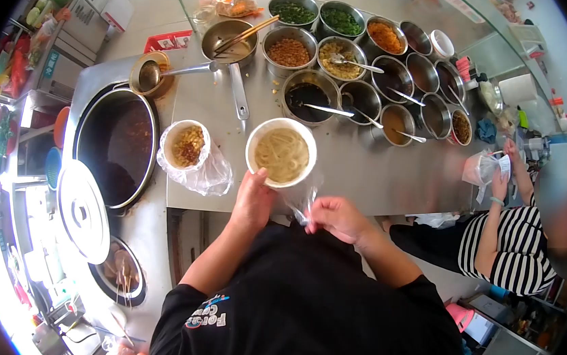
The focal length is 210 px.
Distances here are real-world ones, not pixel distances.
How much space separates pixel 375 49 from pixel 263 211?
616 millimetres

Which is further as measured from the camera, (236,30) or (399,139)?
(399,139)

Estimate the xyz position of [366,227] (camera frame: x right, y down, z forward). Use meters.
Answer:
(0.150, 0.091, 0.353)

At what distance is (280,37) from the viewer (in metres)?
0.518

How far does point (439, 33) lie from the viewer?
19.30 inches

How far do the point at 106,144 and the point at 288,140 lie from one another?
0.759m

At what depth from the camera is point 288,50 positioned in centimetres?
55.9

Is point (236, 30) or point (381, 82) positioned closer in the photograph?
point (236, 30)

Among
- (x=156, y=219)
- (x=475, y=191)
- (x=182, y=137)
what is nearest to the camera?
(x=182, y=137)

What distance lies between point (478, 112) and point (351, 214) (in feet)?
3.276

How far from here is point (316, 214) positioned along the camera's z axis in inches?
14.17

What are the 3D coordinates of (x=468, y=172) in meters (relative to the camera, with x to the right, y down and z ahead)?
(0.750, -0.021, 0.604)

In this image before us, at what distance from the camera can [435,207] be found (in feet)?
2.726

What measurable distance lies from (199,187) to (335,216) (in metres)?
0.328

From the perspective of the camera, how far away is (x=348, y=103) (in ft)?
1.929

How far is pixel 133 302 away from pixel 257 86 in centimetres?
95.4

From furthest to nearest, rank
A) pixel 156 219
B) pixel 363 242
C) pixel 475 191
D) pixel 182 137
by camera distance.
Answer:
pixel 475 191 → pixel 156 219 → pixel 182 137 → pixel 363 242

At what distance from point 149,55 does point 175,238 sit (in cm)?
72.4

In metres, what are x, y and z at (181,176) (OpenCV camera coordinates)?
(-0.238, -0.002, 0.452)

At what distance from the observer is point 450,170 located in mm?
764

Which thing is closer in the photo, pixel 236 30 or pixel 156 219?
pixel 236 30

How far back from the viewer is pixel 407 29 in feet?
1.720

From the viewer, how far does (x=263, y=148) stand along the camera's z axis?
0.417m
